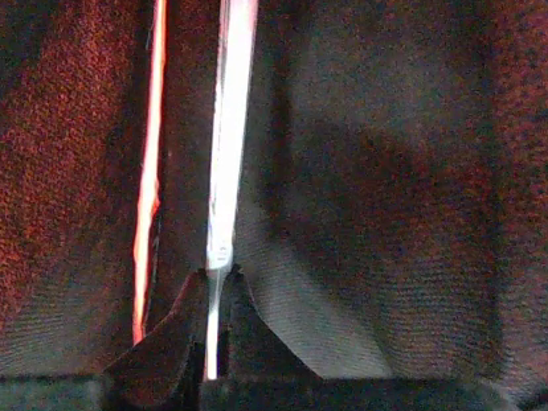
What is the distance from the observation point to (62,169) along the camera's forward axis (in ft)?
0.433

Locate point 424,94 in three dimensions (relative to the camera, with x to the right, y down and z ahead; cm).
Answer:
(3.5, -2.6, 12.3)

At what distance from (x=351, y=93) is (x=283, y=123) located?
2.5 centimetres

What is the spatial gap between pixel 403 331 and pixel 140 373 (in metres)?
0.073

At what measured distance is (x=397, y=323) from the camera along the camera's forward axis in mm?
130

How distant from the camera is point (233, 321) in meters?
0.103

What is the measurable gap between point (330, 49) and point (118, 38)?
0.191ft

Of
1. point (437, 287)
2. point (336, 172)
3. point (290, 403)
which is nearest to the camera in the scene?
point (290, 403)

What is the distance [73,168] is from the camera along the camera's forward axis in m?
0.136

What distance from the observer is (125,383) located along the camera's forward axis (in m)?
0.073

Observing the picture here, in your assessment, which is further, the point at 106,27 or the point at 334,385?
the point at 106,27

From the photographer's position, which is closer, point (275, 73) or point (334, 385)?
point (334, 385)

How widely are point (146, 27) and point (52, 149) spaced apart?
0.049 meters

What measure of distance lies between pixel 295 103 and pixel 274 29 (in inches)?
0.84

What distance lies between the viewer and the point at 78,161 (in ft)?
0.451

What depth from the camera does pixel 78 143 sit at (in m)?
0.136

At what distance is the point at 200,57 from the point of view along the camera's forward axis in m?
0.153

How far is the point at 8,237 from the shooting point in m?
0.118

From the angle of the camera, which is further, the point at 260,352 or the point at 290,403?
the point at 260,352

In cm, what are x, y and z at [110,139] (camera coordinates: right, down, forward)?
(-4.7, -1.9, 14.8)

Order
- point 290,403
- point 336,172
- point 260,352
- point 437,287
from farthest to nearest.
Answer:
point 336,172 > point 437,287 > point 260,352 > point 290,403

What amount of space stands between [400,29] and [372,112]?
21 millimetres

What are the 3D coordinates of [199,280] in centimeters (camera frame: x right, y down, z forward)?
(-1.9, 1.9, 13.3)
